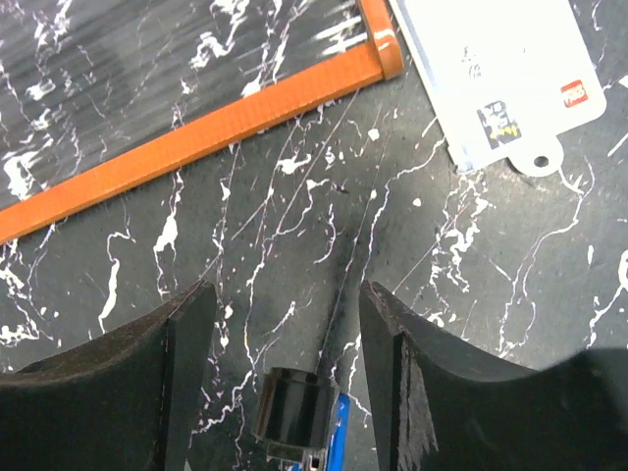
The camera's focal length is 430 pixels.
The camera is separated from pixel x=542, y=329 by twenty-six centimetres.
Measured in 3D, the distance from pixel x=286, y=151 to pixel x=542, y=329 is nineteen centimetres.
The scene depth at pixel x=286, y=151 is twenty-seven centimetres.
Measured from the camera, pixel x=432, y=229 is twenty-six centimetres away.
In camera coordinates, pixel x=109, y=177 has a depth of twenty-seven centimetres.
From where the picture was taken, pixel x=326, y=344 is about twenty-nine centimetres away.
The scene depth at pixel x=341, y=300 is twenty-eight centimetres.
